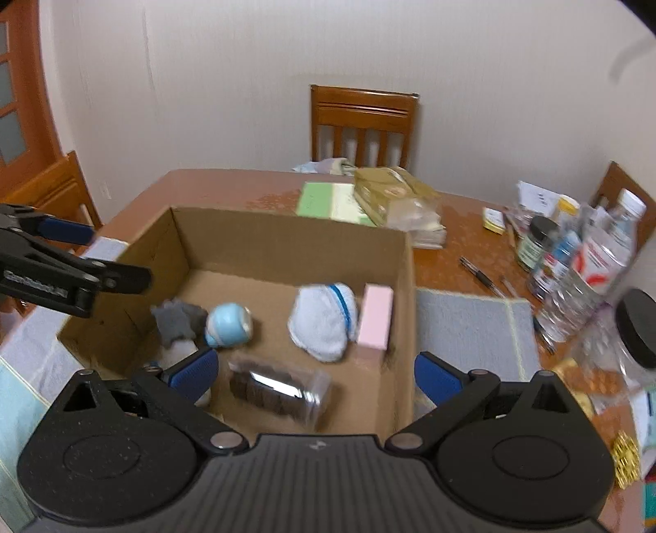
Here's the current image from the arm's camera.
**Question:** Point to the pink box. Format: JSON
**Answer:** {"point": [374, 322]}

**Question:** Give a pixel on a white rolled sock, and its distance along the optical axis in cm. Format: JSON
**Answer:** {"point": [324, 322], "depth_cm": 30.4}

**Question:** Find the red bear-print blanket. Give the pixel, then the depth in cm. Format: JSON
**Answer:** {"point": null, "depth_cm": null}

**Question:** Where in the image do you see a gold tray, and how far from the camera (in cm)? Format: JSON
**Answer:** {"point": null, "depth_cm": null}

